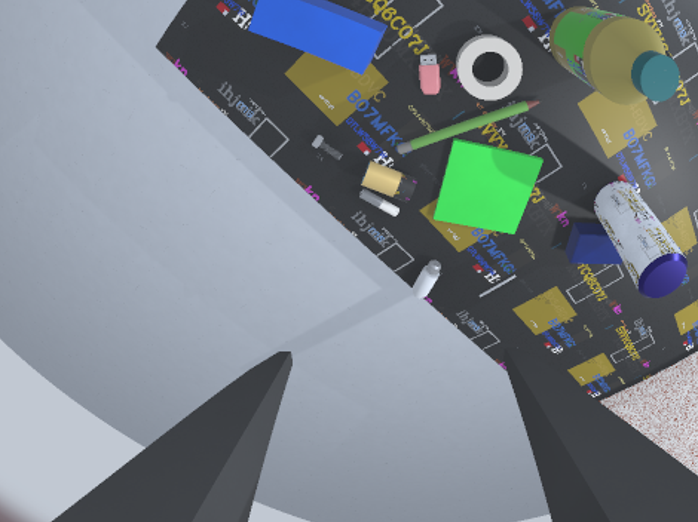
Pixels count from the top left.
**Question:** Need the farther of the pen at (467, 125) and the bottle at (614, 55) from the camera.
**Answer:** Probably the pen.

**Question:** Need the farther of the bolt at (325, 147) and the block at (317, 27) from the camera.
**Answer:** Probably the bolt.

**Question:** Need the farther of the point at (171, 189) and the battery at (388, 181) from the camera.
**Answer:** Probably the point at (171, 189).

**Question:** Need the farther of the point at (639, 318) and the plug at (429, 74) from the camera.
**Answer:** Probably the point at (639, 318).

**Question:** Need the farther of the point at (168, 340) and the point at (398, 343) from the camera.
**Answer:** Probably the point at (168, 340).

